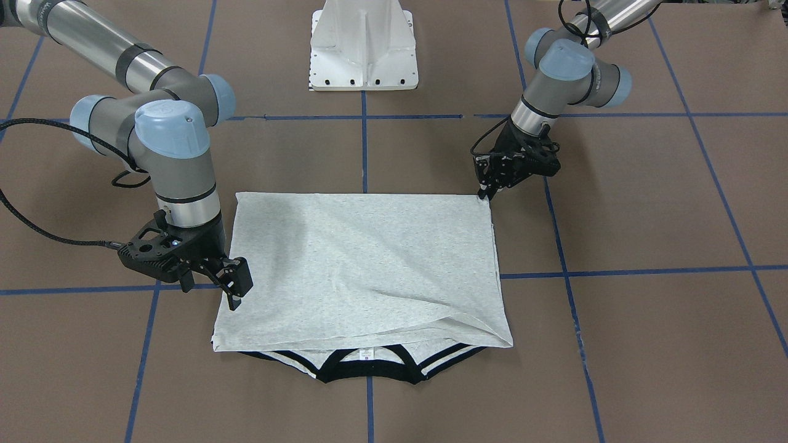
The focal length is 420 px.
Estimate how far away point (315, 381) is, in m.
0.751
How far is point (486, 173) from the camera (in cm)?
85.5
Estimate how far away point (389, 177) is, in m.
0.934
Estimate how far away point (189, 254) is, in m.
0.592
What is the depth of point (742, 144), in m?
1.016
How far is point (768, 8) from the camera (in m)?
1.200
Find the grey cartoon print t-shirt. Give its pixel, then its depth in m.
(346, 287), 0.809 m
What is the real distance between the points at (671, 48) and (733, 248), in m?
0.578
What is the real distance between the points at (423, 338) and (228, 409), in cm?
36.0
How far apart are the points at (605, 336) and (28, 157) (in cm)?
124.9
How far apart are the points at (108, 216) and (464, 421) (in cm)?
80.0
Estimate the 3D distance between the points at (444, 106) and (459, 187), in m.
0.224
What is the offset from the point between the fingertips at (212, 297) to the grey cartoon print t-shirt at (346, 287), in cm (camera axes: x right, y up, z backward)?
20.8, 0.1, -10.9
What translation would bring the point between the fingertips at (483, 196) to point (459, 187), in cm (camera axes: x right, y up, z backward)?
-4.8, 2.0, -2.3
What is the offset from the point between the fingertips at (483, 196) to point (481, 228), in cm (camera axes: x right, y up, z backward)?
-1.3, -6.8, 3.9
